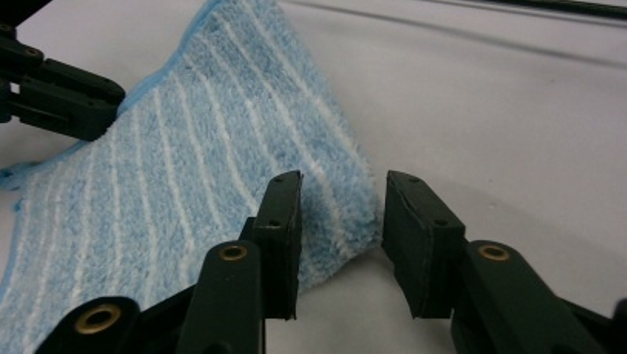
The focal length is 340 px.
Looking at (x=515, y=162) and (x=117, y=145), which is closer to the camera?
(x=515, y=162)

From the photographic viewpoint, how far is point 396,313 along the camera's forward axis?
10.6cm

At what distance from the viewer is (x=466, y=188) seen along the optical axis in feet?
0.39

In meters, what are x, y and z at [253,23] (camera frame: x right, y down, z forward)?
(-0.031, -0.079, 0.172)

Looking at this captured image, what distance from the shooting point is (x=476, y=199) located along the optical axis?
11.6cm

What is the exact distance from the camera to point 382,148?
5.48 inches

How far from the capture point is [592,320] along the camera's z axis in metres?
0.06

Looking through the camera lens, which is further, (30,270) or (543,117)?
(30,270)

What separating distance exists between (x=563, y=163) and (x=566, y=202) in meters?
0.01

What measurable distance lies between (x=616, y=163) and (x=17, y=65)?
265mm

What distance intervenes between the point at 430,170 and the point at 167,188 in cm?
11.3

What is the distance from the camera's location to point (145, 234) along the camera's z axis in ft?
0.45

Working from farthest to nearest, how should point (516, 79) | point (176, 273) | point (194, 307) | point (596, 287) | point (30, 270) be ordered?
point (30, 270) > point (516, 79) > point (176, 273) > point (596, 287) > point (194, 307)

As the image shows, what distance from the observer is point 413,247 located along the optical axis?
0.08 metres

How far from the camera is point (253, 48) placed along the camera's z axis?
0.561 ft

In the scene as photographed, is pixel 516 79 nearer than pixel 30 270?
Yes

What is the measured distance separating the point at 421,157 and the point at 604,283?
0.07 m

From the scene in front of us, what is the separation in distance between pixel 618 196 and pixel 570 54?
0.07 meters

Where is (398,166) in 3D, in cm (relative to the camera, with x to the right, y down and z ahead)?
(3.4, -0.4, 13.3)

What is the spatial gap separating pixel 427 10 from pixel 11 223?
258 millimetres

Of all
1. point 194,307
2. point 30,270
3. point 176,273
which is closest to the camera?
point 194,307

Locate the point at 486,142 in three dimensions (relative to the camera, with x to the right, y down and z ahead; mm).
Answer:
(66, -13, 127)

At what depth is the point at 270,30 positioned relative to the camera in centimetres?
16.9
